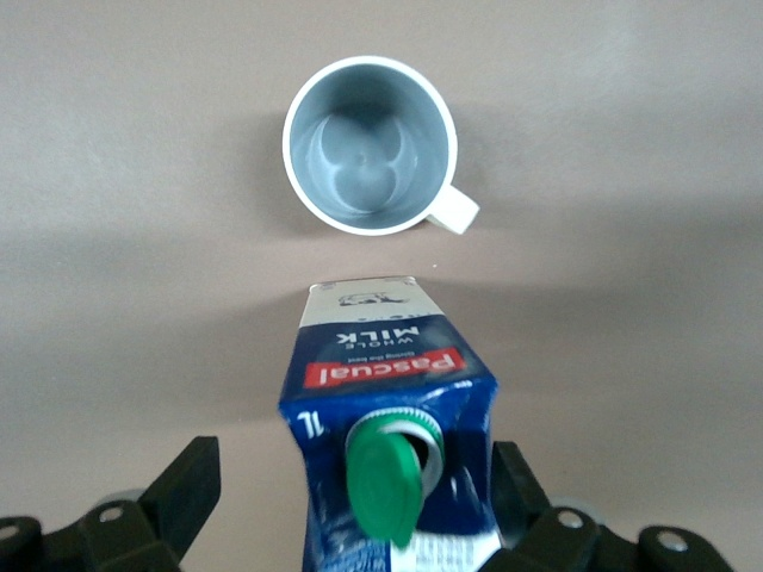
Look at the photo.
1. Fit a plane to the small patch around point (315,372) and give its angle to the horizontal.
~90 degrees
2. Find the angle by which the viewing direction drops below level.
~77 degrees
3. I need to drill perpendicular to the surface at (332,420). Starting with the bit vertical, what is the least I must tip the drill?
~3 degrees
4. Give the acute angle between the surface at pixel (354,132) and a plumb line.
~86 degrees
